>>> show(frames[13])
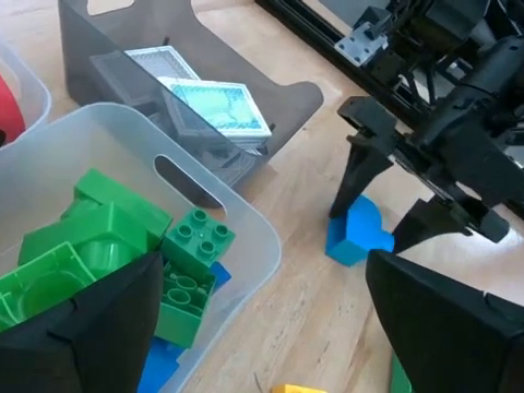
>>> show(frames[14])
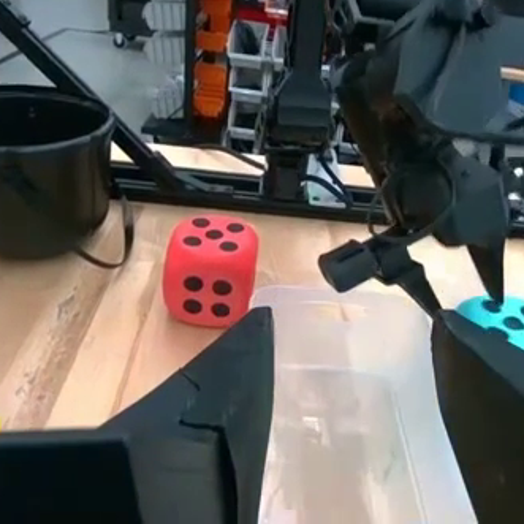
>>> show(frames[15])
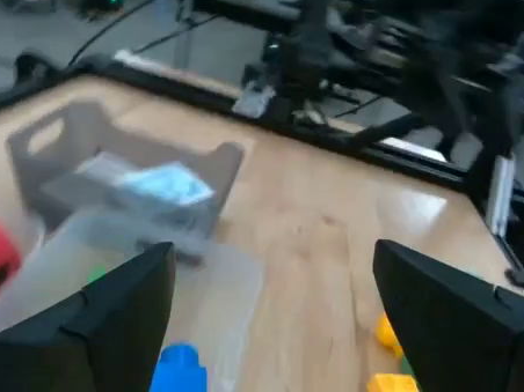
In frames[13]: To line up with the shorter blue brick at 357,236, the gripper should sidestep right.
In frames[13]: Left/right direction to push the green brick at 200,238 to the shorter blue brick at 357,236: right.
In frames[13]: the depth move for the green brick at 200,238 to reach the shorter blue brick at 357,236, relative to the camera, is farther
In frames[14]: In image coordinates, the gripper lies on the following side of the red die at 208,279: right.
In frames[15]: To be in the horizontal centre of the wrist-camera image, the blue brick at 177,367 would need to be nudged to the right.
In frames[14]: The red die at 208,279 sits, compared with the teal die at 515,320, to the left in the photo.
